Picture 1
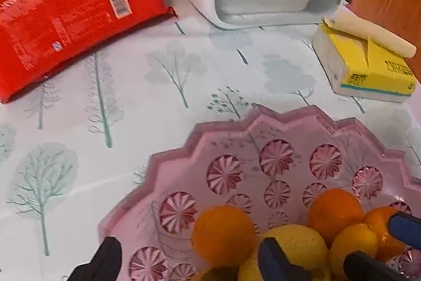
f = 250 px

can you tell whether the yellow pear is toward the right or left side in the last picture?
right

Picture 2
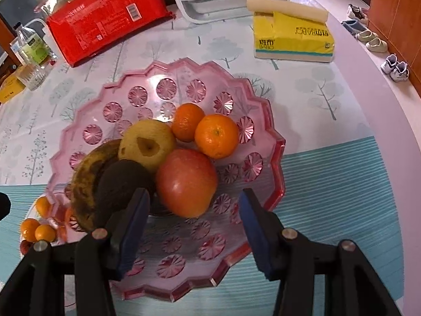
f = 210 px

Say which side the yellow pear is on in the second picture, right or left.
left

